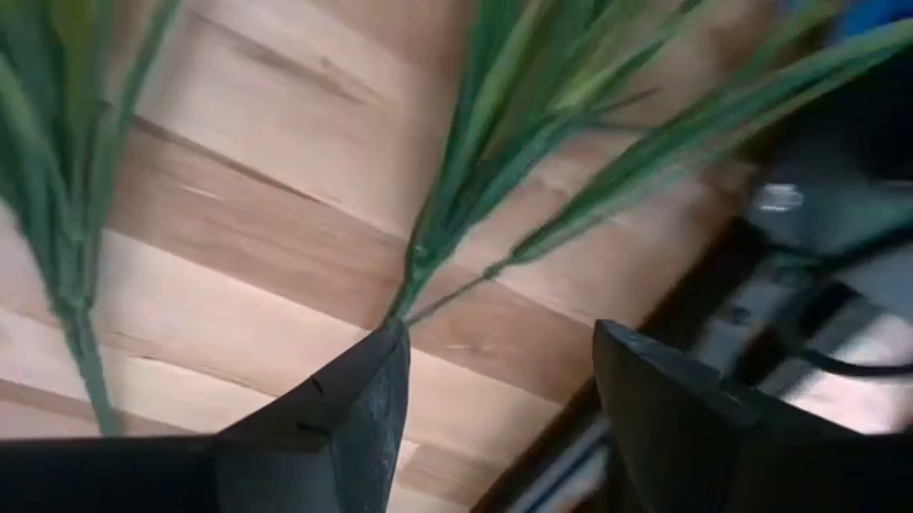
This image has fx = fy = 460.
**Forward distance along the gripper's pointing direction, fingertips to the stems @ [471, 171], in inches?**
2.2 in or so.

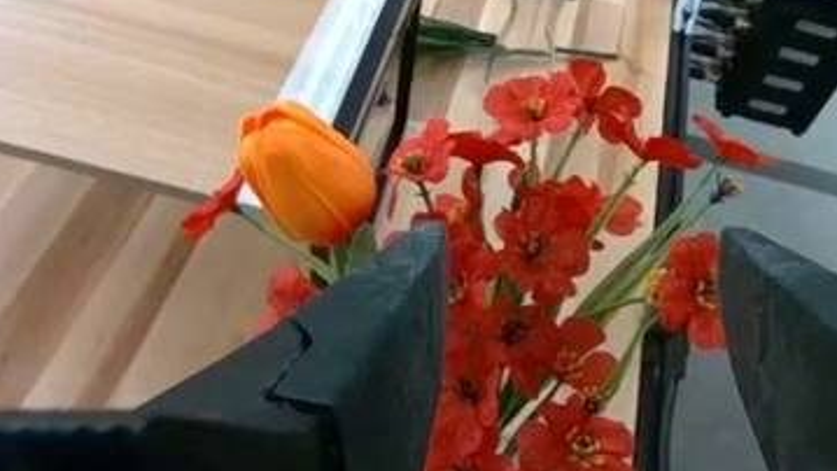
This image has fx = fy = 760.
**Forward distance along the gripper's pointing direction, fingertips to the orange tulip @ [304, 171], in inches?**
3.8 in or so.

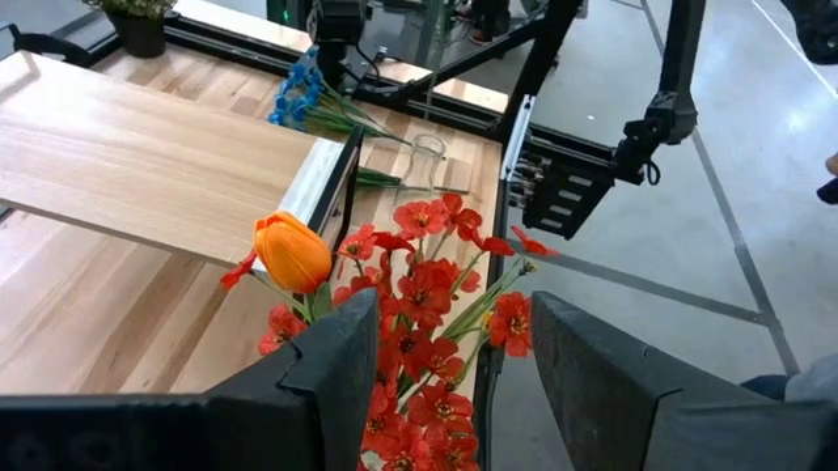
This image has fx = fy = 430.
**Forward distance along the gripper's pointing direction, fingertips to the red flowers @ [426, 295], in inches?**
5.1 in or so.

